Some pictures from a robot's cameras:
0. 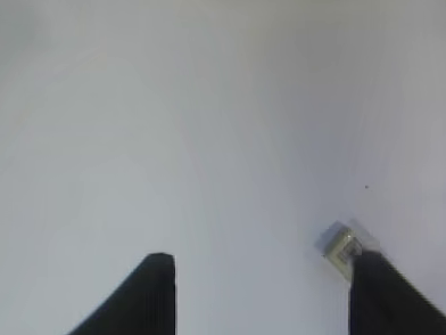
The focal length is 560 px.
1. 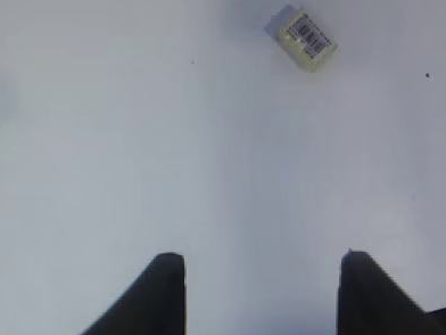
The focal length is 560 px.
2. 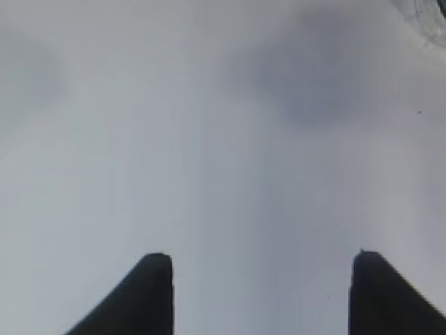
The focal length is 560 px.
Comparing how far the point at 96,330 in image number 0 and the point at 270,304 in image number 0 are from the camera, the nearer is the point at 96,330 in image number 0.
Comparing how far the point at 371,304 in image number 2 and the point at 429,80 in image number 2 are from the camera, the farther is the point at 429,80 in image number 2.
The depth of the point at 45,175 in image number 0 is thirteen inches.
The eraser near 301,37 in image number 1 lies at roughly thirteen inches from the camera.
